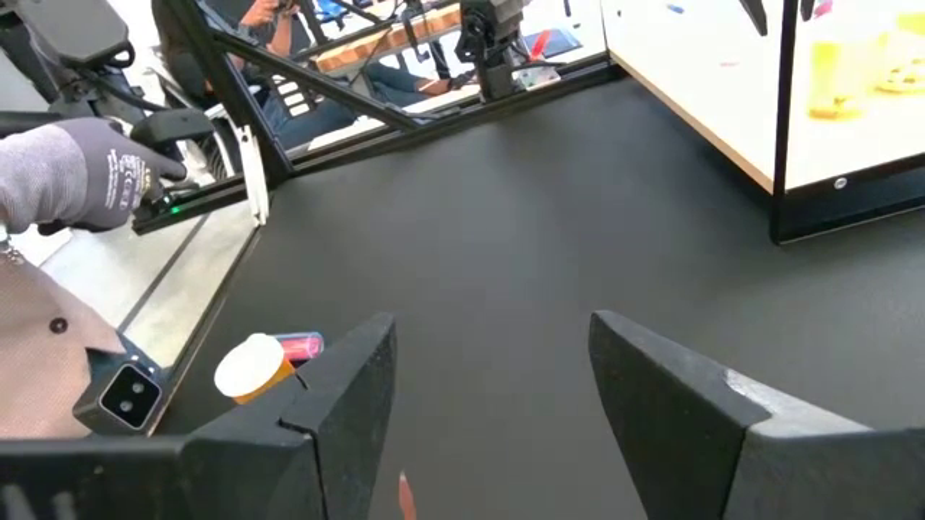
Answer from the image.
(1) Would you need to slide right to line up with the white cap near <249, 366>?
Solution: no
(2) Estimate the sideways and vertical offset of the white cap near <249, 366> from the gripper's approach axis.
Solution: 15.3 cm to the left, 12.4 cm down
